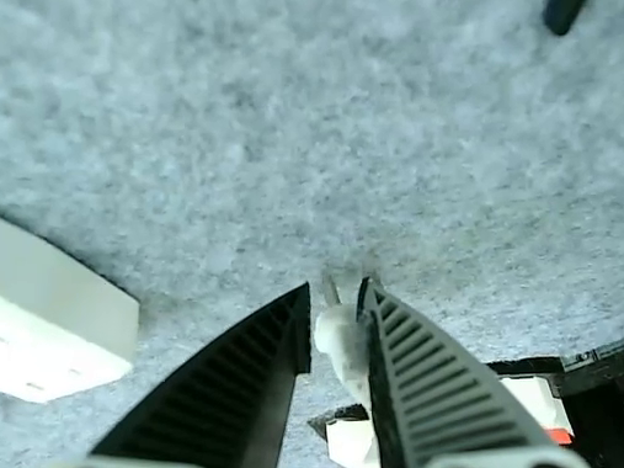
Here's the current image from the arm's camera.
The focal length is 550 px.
Q: Depth estimate for pixel (30, 63), please.
A: Maybe 3.3in.
Q: Checking: how far is pixel (48, 355) from pixel (609, 147)?
A: Just about 4.8in.
Q: What is the distance between the camera and pixel (526, 96)?
A: 3.8in from the camera.
Q: Which is farther from the spot the photo was taken from, pixel (260, 25) or pixel (303, 270)?
A: Pixel (303, 270), by depth.
Q: Depth comparison between pixel (30, 40) and pixel (609, 147): which is farther?
A: I think pixel (609, 147).
